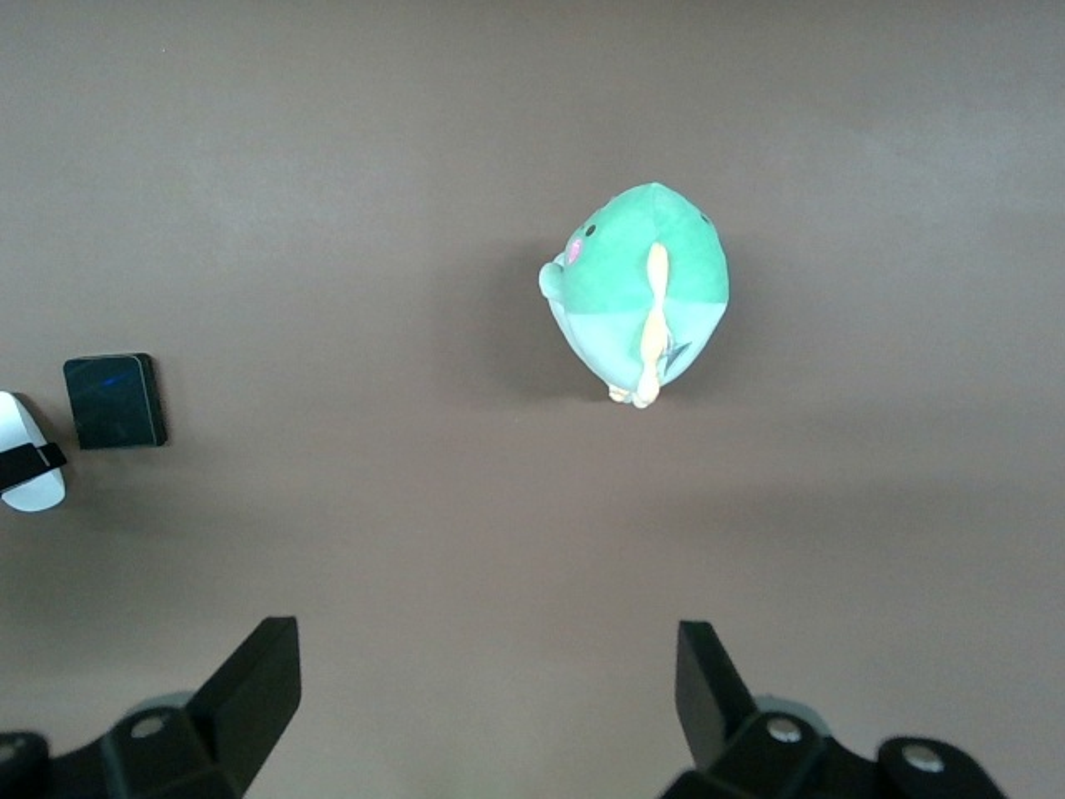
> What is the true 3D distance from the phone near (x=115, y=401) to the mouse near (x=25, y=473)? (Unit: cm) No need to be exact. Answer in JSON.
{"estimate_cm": 10}
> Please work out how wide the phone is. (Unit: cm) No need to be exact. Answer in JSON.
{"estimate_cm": 8}
